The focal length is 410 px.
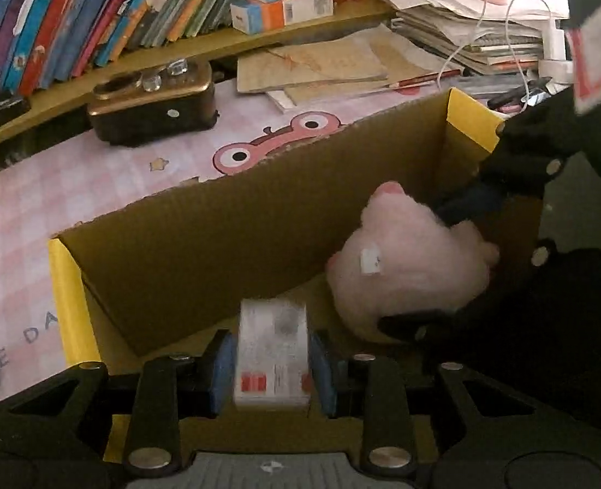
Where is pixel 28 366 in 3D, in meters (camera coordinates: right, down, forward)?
(-0.188, 0.087, 0.230)

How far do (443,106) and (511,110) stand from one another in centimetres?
25.9

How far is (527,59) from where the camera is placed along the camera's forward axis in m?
0.464

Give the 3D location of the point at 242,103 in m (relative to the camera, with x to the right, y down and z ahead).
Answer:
(-0.064, -0.159, 0.440)

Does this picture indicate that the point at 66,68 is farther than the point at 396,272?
Yes

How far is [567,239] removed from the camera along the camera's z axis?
10.9 centimetres

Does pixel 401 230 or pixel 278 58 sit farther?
pixel 278 58

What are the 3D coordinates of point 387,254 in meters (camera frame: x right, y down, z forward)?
(0.040, 0.005, 0.187)

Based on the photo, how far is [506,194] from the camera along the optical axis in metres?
0.168

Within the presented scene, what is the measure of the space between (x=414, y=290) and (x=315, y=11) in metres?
0.485

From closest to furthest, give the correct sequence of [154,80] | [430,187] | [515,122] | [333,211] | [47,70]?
[515,122]
[333,211]
[430,187]
[154,80]
[47,70]

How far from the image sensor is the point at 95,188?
1.159ft

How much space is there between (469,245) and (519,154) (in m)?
0.058

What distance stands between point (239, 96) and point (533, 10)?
1.437 ft

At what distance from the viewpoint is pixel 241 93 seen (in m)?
0.449

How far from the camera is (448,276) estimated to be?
0.615ft

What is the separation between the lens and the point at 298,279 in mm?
261

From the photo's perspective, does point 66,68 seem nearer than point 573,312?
No

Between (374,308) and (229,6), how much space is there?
49.0 cm

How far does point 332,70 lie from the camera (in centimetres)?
46.7

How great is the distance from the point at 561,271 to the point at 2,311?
35.5 cm

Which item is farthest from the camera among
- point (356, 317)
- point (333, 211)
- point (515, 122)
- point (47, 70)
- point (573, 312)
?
point (47, 70)

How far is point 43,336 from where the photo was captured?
0.247m
